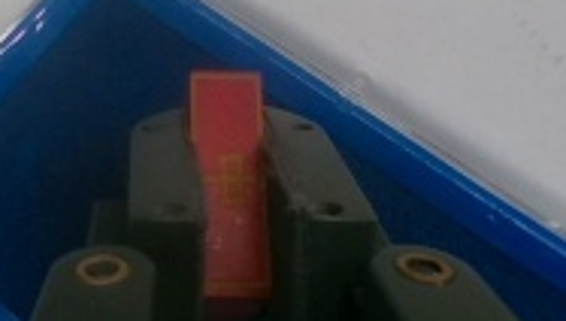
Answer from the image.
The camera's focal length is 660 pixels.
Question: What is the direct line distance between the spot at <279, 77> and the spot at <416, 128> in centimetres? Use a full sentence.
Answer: The spot at <279, 77> and the spot at <416, 128> are 4 centimeters apart.

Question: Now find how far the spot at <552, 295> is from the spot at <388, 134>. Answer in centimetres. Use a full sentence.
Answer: The direct distance between the spot at <388, 134> and the spot at <552, 295> works out to 4 centimeters.

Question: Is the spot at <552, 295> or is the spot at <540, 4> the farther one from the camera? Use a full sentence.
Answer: Looking at the spot at <552, 295> and the spot at <540, 4>, the one further back is the spot at <540, 4>.

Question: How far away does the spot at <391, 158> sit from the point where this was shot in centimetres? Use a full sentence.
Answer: The camera sees the spot at <391, 158> at a depth of 14 centimeters.

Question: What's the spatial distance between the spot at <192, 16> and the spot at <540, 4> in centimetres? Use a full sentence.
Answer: The direct distance between the spot at <192, 16> and the spot at <540, 4> works out to 9 centimeters.

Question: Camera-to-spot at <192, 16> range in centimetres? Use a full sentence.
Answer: Along the camera's viewing axis, the spot at <192, 16> is 14 centimeters out.

